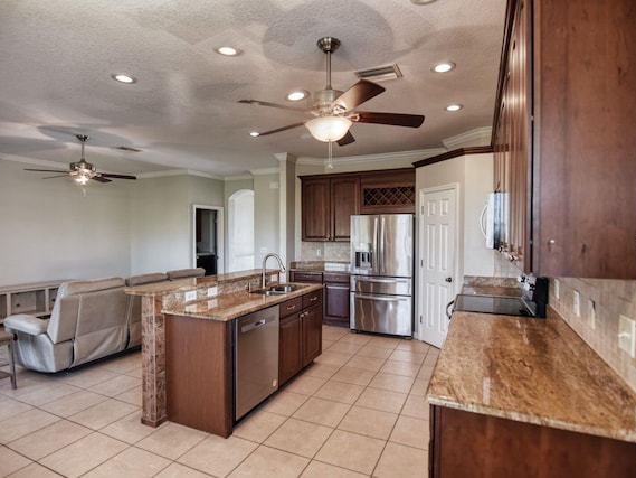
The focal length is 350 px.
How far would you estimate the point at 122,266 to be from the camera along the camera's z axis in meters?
7.82

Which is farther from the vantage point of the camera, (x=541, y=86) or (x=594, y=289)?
(x=594, y=289)

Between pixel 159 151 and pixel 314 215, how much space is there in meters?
2.74

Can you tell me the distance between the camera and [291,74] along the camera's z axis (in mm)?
2878

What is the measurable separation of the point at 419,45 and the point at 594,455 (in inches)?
94.9

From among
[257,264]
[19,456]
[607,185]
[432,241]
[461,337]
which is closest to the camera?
[607,185]

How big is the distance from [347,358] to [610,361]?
3.17 m

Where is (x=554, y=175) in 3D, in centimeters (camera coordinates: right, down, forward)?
(74, -20, 109)

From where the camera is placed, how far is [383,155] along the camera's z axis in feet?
18.9

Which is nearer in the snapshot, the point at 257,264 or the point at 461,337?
the point at 461,337

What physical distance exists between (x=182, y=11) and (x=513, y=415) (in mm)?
2571

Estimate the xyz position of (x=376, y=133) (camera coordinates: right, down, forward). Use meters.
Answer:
(0.76, -1.37, 4.59)

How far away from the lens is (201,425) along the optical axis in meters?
2.68

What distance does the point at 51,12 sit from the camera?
2.12m

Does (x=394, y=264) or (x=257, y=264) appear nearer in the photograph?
(x=394, y=264)

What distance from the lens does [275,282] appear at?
14.1 ft

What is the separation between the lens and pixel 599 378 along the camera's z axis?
1.32 m

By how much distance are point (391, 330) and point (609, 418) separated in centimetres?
406

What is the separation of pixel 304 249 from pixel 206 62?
388cm

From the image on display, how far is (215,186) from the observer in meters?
8.11

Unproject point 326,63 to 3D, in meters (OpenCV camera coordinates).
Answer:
(0.07, -1.32, 2.65)

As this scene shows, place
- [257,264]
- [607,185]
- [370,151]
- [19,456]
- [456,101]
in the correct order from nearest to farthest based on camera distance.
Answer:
[607,185] → [19,456] → [456,101] → [370,151] → [257,264]

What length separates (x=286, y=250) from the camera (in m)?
5.85
